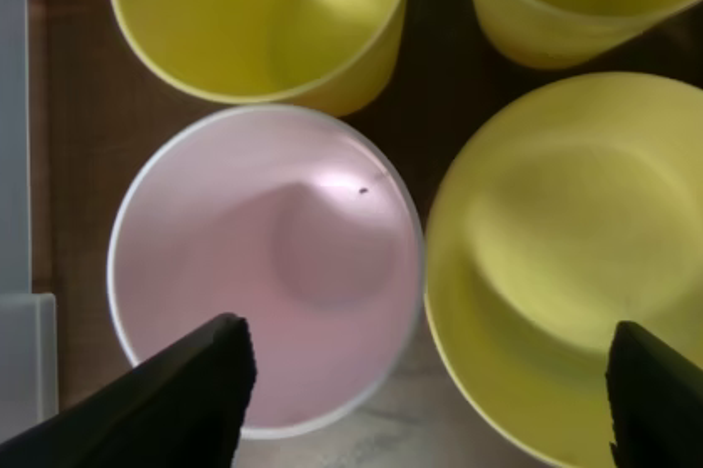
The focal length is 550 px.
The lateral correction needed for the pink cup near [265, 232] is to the left.
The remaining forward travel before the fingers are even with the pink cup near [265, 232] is 10 centimeters.
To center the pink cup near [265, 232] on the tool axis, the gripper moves 6 centimeters to the left and 4 centimeters down.
